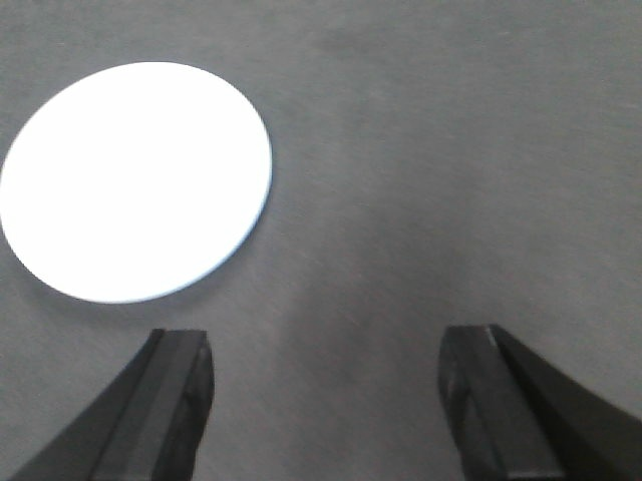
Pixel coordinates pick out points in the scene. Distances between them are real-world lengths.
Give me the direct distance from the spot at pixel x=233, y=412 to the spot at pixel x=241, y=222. 11.7 cm
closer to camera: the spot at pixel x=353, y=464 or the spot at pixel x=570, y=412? the spot at pixel x=570, y=412
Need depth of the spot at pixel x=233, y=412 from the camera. 28.6 cm
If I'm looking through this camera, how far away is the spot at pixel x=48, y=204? 34.1 cm
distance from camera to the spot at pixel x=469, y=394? 9.2 cm
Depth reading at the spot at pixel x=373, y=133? 36.7 cm
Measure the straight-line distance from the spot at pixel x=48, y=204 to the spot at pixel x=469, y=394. 33.1 cm
